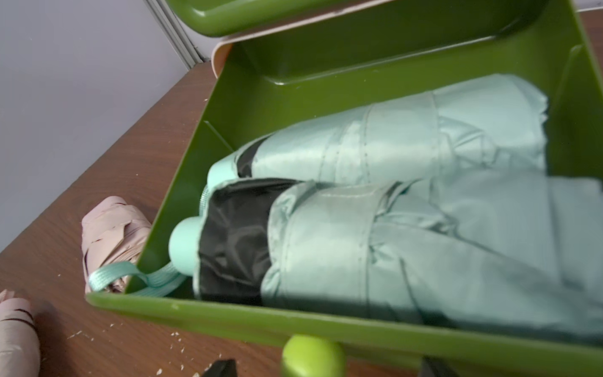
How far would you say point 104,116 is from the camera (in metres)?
0.62

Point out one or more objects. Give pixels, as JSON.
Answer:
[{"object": "round green knob", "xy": [312, 375]}]

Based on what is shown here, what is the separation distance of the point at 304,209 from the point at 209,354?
177mm

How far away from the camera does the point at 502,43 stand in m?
0.16

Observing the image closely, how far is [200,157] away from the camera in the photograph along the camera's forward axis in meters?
0.18

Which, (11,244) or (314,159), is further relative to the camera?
(11,244)

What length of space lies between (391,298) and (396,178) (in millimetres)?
45

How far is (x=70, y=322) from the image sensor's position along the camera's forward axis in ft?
0.99

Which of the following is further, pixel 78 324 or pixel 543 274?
pixel 78 324

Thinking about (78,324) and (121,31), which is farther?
(121,31)

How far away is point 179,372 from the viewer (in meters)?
0.22

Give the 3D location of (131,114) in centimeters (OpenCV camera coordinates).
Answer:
(-38.0, -15.1, 66.1)

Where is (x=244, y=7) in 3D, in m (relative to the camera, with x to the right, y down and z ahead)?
(-0.027, -0.081, 0.147)

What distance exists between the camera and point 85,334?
0.28 m

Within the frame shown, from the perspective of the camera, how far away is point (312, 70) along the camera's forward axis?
20.6 centimetres

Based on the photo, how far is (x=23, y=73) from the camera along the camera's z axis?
20.59 inches

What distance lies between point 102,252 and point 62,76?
456 millimetres

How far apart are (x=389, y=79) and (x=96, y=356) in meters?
0.33
